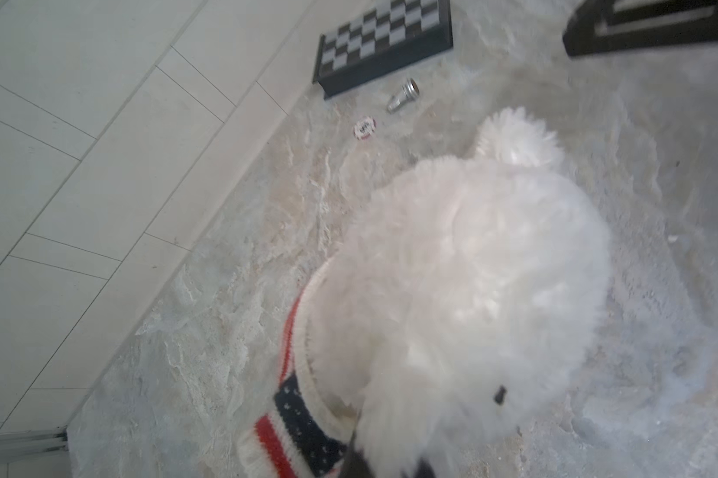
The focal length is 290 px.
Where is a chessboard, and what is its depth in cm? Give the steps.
Location: (400, 33)
Edges: (315, 64), (449, 10)
Size in the image = sqrt((449 - 315)**2 + (64 - 10)**2) = 144 px
True size ~ 24.9 cm
Distance = focal length * true size / size in the image = 290 * 24.9 / 144 = 50.1 cm
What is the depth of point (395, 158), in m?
0.429
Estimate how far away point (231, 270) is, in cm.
49.2
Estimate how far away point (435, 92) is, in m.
0.444
